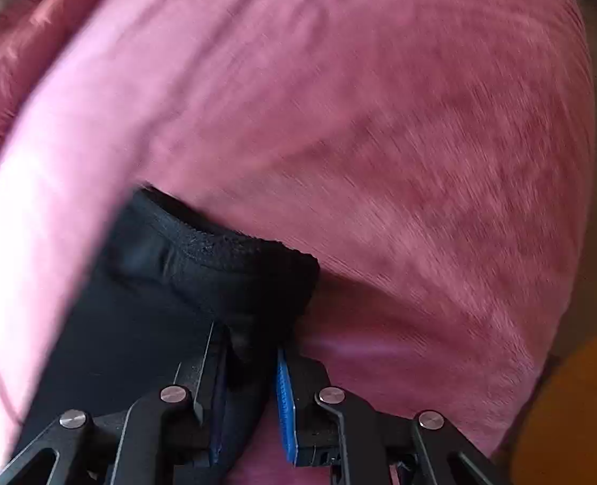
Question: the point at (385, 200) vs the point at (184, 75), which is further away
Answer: the point at (184, 75)

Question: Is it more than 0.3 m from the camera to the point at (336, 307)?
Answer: no

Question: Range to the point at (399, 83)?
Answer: 0.121 m

